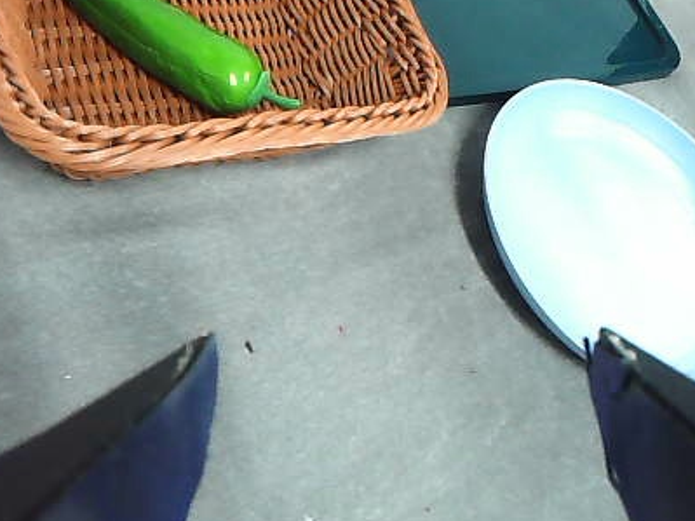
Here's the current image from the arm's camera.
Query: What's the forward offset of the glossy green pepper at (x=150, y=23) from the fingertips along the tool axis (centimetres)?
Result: 22.9 cm
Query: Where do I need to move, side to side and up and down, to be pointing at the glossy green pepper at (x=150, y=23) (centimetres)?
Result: left by 10.9 cm and up by 2.3 cm
